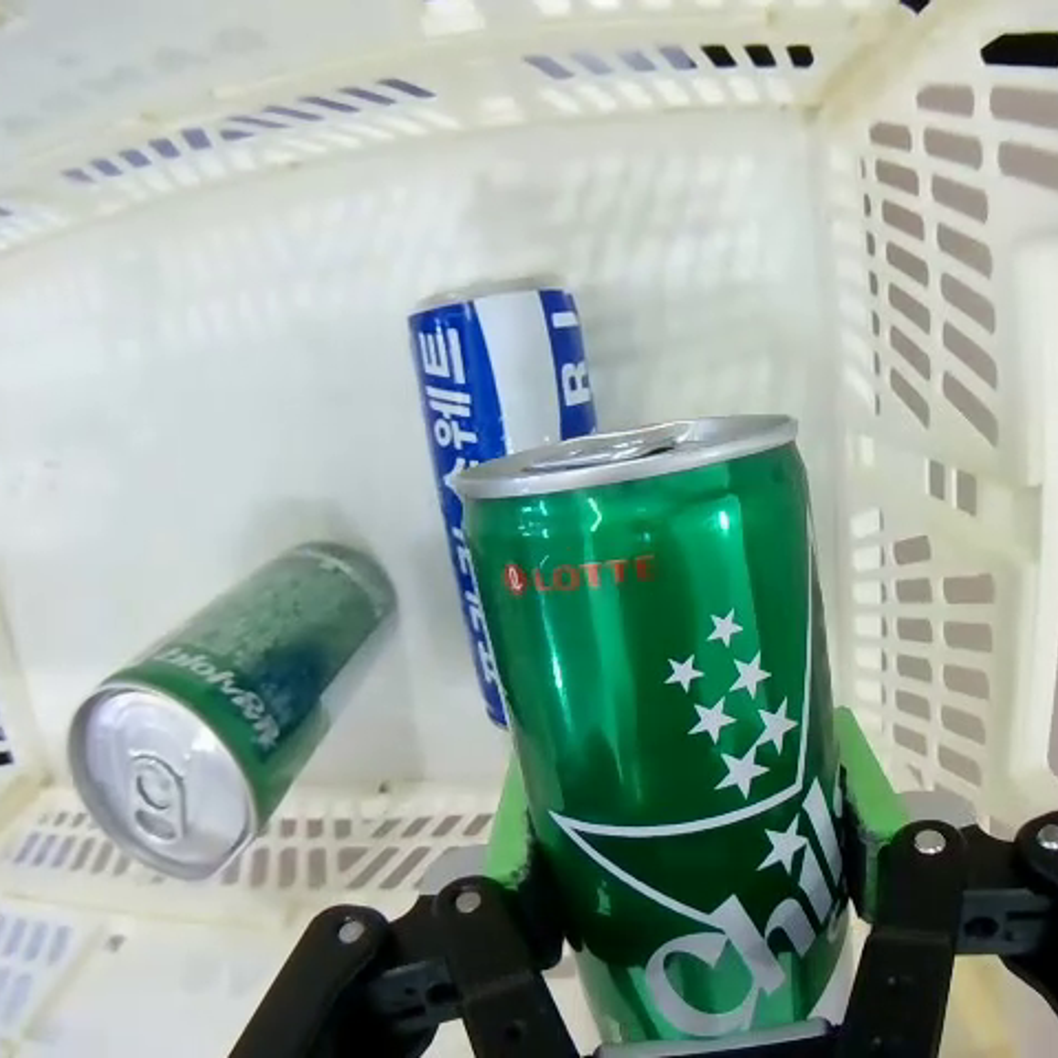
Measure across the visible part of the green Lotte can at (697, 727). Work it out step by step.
Actual size ≈ 4.4 cm
Edge pixels: (520, 764), (829, 700)
Apparent size = √((829 - 520)² + (764 - 700)²) = 316 px
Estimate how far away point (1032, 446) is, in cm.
14.1
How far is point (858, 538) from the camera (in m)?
0.265
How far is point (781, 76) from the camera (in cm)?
20.3
